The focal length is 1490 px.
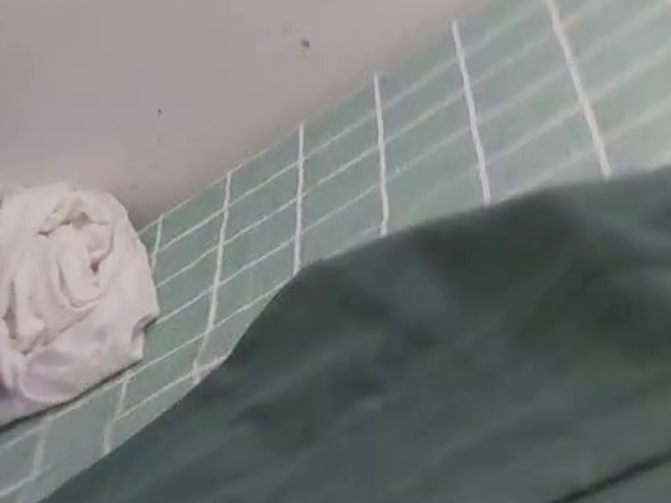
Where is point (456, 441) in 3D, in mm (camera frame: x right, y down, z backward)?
(40, 64, -503)

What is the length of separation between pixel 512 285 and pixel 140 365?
0.222m

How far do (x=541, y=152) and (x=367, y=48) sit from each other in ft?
0.689

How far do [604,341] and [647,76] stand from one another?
0.169 m

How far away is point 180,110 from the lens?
2.733ft

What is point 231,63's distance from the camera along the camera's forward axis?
818 millimetres

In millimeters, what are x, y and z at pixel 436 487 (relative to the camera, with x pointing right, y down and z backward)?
(33, 77, -489)

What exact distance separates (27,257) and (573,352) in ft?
1.240

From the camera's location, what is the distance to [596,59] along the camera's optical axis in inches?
26.25

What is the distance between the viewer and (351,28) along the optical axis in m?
0.811

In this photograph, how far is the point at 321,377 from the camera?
1.907 ft

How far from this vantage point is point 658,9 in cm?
66.8

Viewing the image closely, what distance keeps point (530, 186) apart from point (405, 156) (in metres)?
0.106

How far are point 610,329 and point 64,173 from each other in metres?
0.436

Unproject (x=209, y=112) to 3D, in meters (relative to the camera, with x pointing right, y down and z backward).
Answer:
(-0.070, -0.078, -0.834)

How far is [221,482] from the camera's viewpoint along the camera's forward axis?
22.40 inches

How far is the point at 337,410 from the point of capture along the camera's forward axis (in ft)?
1.846

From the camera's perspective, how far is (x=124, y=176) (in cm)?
85.4
